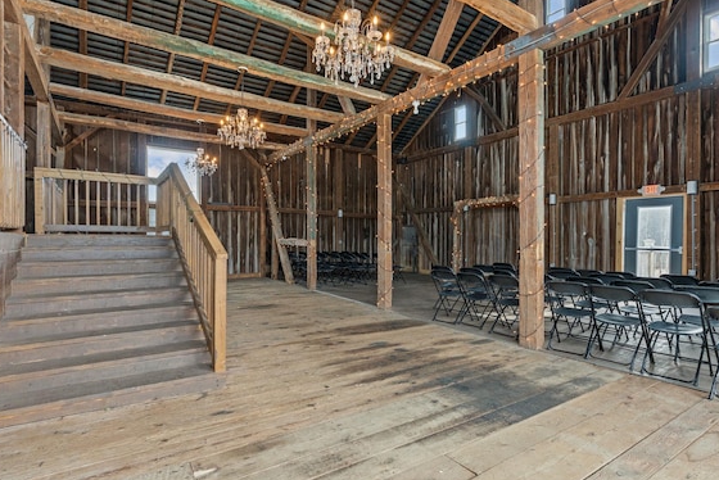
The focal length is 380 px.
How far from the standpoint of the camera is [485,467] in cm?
207

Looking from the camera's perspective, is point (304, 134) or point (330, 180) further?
point (330, 180)

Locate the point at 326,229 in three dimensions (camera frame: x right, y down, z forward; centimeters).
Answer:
(-115, -37, 1328)

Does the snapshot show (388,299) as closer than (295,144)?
Yes

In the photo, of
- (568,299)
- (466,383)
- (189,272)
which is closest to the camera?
(466,383)

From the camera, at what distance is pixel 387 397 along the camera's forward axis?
2964 millimetres

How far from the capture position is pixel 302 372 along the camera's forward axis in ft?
11.4

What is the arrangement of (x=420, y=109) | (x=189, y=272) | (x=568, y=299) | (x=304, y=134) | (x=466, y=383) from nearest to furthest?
1. (x=466, y=383)
2. (x=189, y=272)
3. (x=568, y=299)
4. (x=304, y=134)
5. (x=420, y=109)

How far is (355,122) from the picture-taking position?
760 centimetres

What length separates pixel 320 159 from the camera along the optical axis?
13.3m

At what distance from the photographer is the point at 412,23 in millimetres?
9540

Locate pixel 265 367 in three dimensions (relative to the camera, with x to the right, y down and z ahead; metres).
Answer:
(-0.89, 1.21, 3.58)

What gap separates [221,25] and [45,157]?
14.7 feet

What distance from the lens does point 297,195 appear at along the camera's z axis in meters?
12.7

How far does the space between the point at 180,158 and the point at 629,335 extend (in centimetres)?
1102

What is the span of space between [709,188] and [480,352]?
6.41 meters

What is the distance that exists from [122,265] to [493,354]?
4243 mm

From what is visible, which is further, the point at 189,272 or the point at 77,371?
the point at 189,272

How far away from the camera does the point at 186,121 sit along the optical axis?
10.8m

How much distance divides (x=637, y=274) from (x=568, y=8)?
20.8ft

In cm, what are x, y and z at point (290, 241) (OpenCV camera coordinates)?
(-183, 6, 1010)

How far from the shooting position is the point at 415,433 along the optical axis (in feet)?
7.97

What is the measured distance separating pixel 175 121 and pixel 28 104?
314 centimetres
